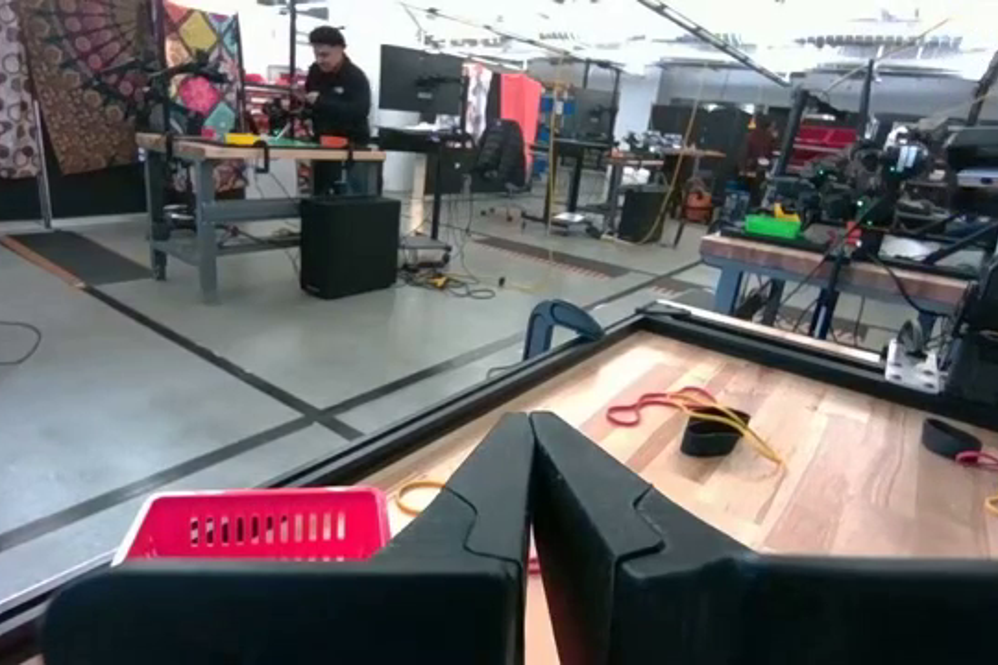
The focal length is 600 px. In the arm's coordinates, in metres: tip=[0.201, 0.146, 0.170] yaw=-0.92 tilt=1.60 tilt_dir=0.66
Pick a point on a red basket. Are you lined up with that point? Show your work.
Red basket: pixel (255, 523)
Going straight down, the gripper lands: below the picture
Gap right in the picture ≈ -0.110 m
Gap up in the picture ≈ 0.149 m
Picture right, in the arm's axes = (cos(yaw), sin(yaw)) = (cos(-0.92), sin(-0.92)) = (0.606, -0.796)
Picture up, in the arm's axes = (-sin(yaw), cos(yaw)) = (0.796, 0.606)
Move = gap right × picture right + gap up × picture up = -0.110 × (0.606, -0.796) + 0.149 × (0.796, 0.606) = (0.052, 0.178) m
Target = tip + move = (0.201, 0.146) + (0.052, 0.178) = (0.253, 0.324) m
Length of the move = √(0.052² + 0.178²) = 0.185 m
Lined up (within 0.02 m)? 0.185 ≥ 0.02, so no
